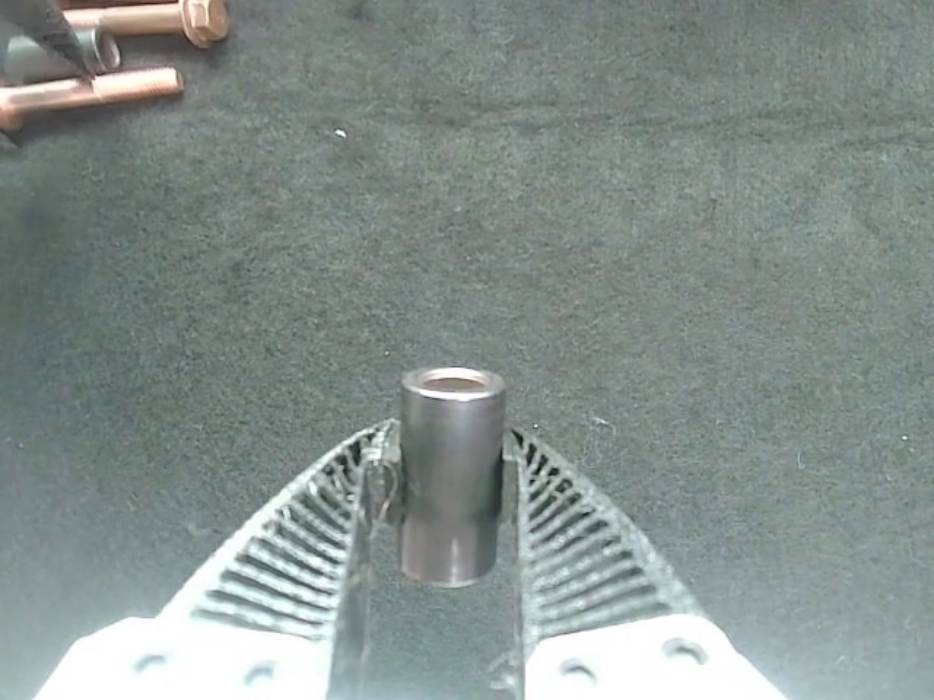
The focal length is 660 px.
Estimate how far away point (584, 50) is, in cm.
24.8
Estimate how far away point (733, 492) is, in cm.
20.6
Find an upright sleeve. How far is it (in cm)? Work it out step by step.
Pixel: (454, 498)
Opposite edges: (403, 476), (503, 477)
Apparent size = √((503 - 403)² + (477 - 476)²) = 100 px
True size ≈ 1.8 cm
Distance = focal length × true size / apparent size = 660 × 1.8 / 100 = 11.9 cm
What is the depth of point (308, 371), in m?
0.233
